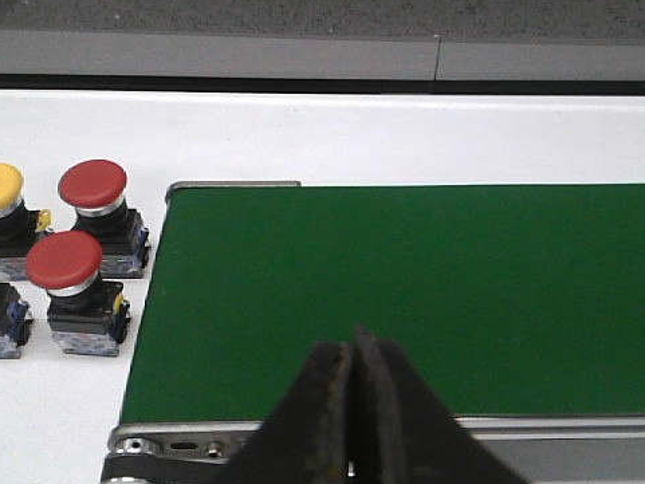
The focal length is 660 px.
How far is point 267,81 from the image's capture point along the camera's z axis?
570 mm

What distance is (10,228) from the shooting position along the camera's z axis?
40.1cm

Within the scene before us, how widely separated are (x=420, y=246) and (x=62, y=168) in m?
0.29

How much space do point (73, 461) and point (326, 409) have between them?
312 millimetres

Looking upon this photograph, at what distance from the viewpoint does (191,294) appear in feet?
1.12

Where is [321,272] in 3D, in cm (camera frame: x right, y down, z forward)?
(-0.1, 1.6, 34.9)

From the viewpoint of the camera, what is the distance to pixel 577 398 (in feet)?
0.97

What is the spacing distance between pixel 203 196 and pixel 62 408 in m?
0.14

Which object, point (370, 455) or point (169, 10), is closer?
point (370, 455)

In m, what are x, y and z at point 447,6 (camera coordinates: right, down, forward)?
(0.095, -0.181, 0.499)

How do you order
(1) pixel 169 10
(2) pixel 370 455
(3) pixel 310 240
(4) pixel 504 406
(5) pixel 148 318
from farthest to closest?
1. (1) pixel 169 10
2. (3) pixel 310 240
3. (5) pixel 148 318
4. (4) pixel 504 406
5. (2) pixel 370 455

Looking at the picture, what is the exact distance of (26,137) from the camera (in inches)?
20.85

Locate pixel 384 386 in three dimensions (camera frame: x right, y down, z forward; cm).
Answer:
(0.8, 1.9, 8.8)

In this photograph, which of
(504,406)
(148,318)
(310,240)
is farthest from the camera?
(310,240)

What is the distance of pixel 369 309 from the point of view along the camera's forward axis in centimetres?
33.3

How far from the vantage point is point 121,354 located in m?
0.40

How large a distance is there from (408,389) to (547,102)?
20.43 inches

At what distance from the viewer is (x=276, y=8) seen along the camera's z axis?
1.663 ft

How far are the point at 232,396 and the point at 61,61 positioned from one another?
15.08 inches

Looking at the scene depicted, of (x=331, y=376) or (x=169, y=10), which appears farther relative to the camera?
(x=169, y=10)

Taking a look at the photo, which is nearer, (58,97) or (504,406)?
(504,406)

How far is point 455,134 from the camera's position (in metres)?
0.53

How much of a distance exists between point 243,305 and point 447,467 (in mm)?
274
